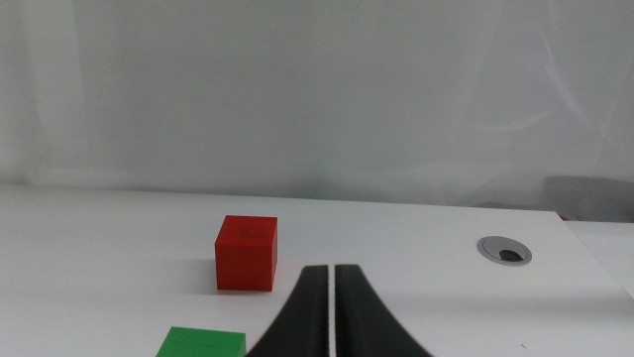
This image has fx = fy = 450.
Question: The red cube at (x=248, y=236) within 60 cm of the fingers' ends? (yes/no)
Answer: yes

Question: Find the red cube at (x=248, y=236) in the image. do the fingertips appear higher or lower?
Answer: lower

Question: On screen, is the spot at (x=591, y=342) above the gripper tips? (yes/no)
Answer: no

